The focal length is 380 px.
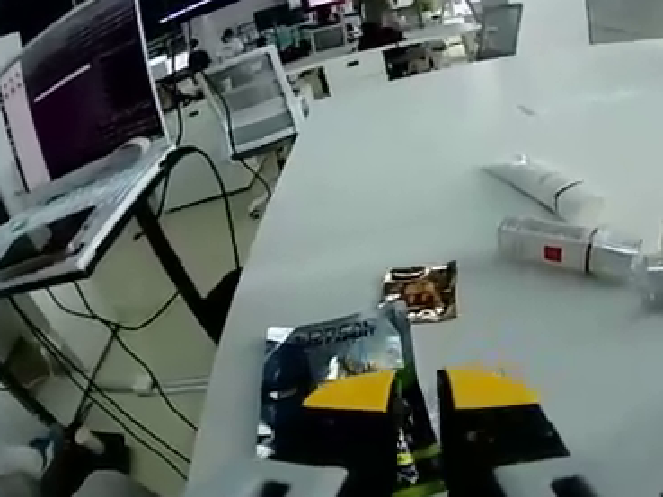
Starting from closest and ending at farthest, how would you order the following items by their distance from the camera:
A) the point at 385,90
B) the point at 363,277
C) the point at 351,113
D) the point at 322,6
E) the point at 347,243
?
1. the point at 363,277
2. the point at 347,243
3. the point at 351,113
4. the point at 385,90
5. the point at 322,6

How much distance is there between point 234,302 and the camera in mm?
383

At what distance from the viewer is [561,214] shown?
30.1cm

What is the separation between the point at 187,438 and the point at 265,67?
1707 mm

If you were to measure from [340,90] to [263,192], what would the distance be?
893 millimetres

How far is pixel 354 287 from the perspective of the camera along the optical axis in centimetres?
34.0

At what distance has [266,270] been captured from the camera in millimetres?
412

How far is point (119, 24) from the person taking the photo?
0.379 metres

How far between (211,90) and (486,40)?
1699mm

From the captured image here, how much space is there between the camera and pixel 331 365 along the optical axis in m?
0.271

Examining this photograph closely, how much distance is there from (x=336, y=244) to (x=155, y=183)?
0.777 feet

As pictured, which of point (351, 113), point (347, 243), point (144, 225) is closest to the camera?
point (347, 243)

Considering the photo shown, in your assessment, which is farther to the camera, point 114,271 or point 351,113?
point 114,271

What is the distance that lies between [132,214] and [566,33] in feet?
10.757

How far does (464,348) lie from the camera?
0.805 feet

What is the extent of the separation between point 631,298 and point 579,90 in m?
0.572

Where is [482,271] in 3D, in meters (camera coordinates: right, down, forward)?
(0.124, 0.021, 0.298)

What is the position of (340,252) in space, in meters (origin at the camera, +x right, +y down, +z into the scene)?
(0.009, 0.004, 0.394)

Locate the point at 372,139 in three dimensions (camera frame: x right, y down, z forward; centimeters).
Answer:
(7.1, -19.5, 65.5)

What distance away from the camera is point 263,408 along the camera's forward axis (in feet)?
0.842

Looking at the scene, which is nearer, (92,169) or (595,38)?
(92,169)

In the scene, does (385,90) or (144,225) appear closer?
(144,225)

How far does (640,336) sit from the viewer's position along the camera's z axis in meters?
0.185
